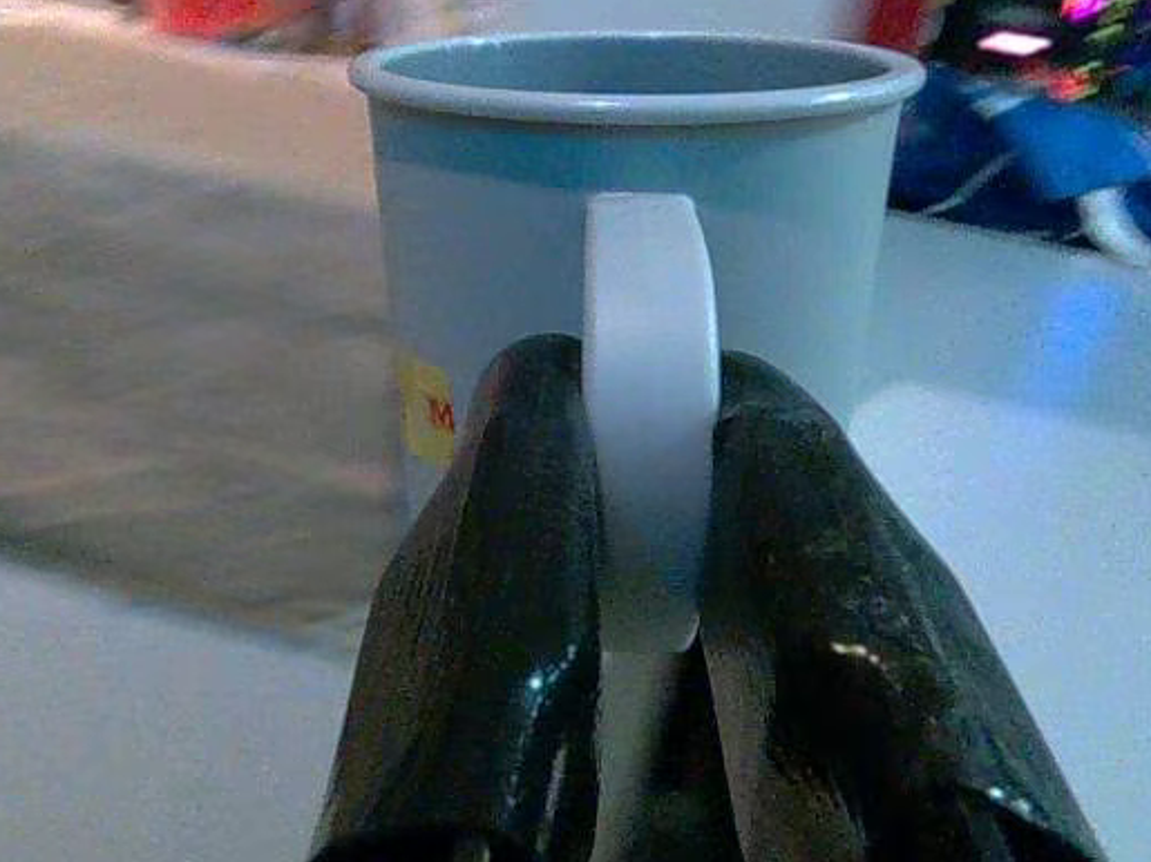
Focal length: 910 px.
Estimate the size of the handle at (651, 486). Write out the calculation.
True size: about 4.8 cm
Edge pixels: (651, 195), (651, 650)
Apparent size = 650 - 195 = 455 px
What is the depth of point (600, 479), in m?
0.077
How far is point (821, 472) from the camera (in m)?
0.068
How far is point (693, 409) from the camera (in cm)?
7.7
